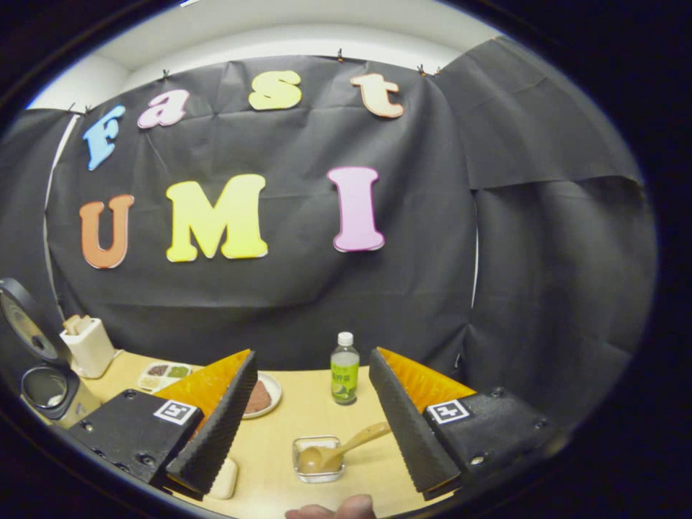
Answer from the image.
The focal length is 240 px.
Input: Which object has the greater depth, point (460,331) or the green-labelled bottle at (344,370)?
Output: Point (460,331), it's more distant.
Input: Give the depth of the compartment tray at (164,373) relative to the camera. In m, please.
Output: About 0.451 m from the camera.
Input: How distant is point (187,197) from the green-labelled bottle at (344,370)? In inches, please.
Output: I get 30.2 in.
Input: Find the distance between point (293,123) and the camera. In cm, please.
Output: Maybe 68.3 cm.
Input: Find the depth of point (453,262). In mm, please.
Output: Looks like 811 mm.
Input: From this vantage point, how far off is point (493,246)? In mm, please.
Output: Maybe 730 mm.
